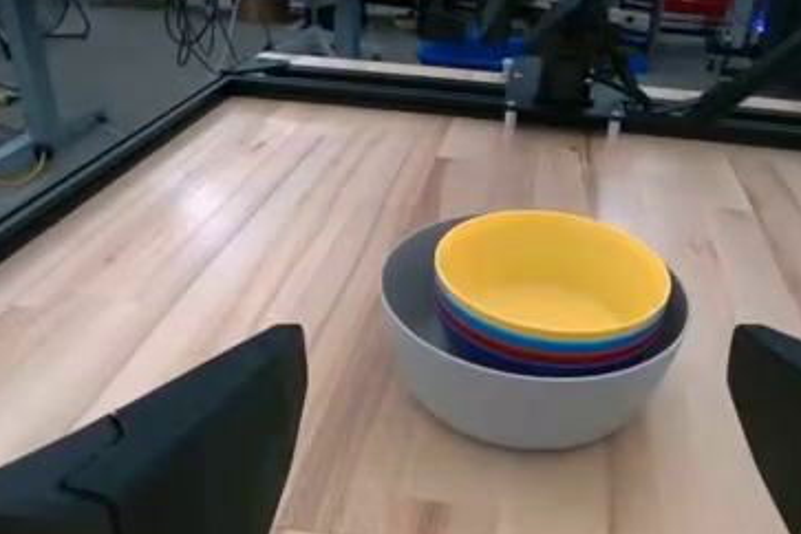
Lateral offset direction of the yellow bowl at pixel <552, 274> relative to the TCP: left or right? right
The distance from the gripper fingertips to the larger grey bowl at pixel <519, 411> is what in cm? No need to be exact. 22
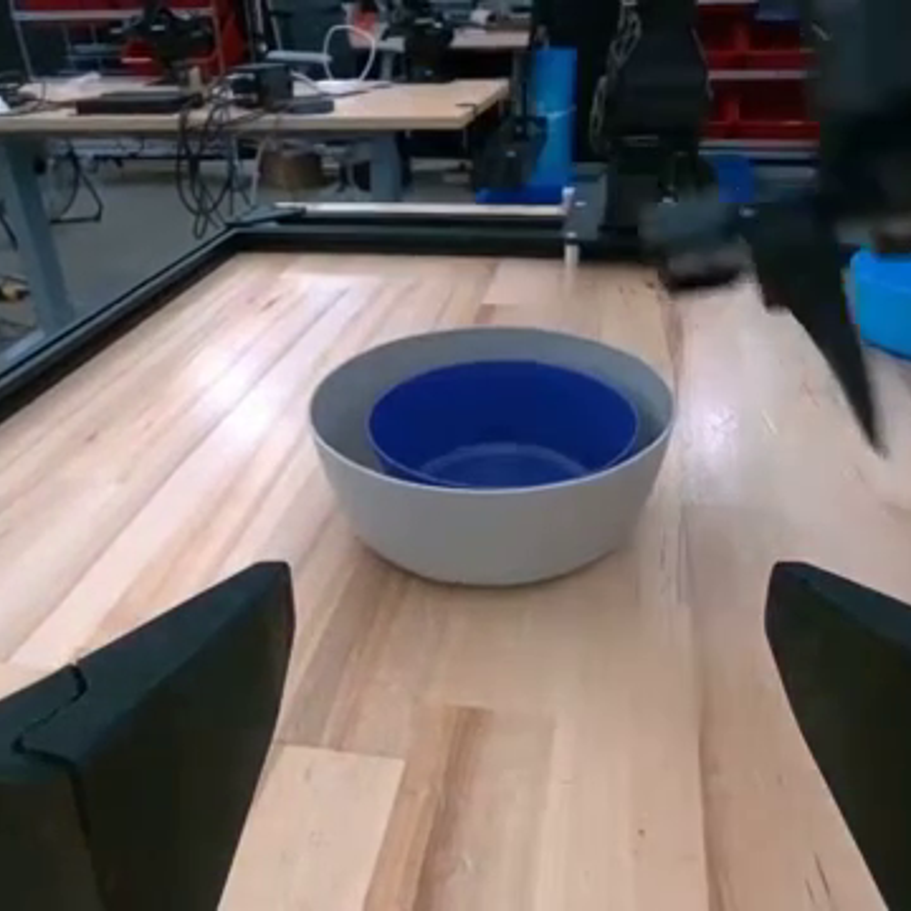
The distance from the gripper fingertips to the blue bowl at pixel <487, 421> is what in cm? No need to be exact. 29
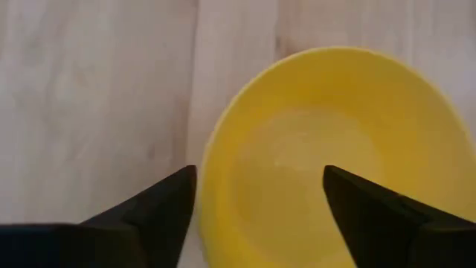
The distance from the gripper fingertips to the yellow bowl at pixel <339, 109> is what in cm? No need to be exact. 6
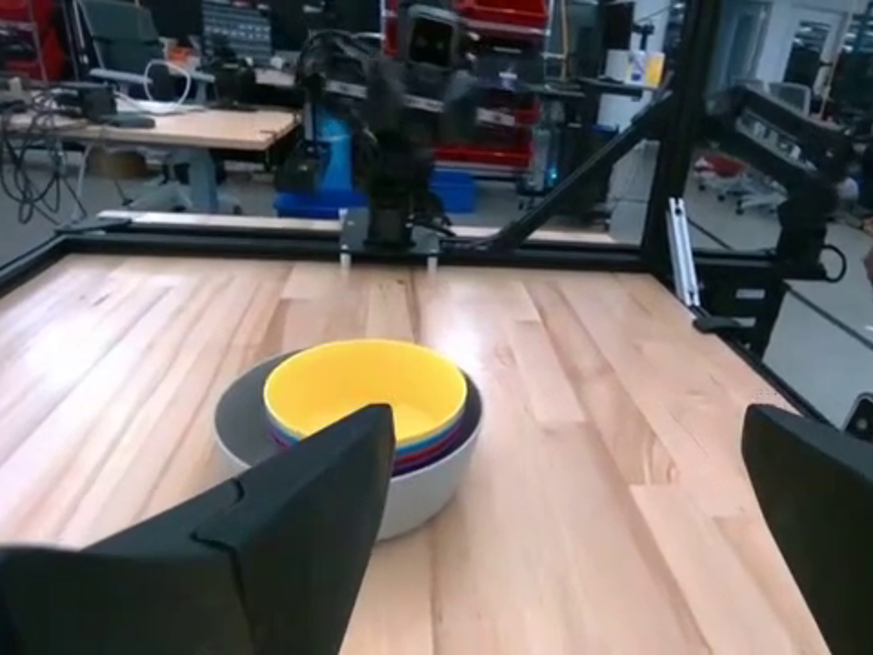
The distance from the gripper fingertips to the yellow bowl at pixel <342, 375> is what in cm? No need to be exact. 31
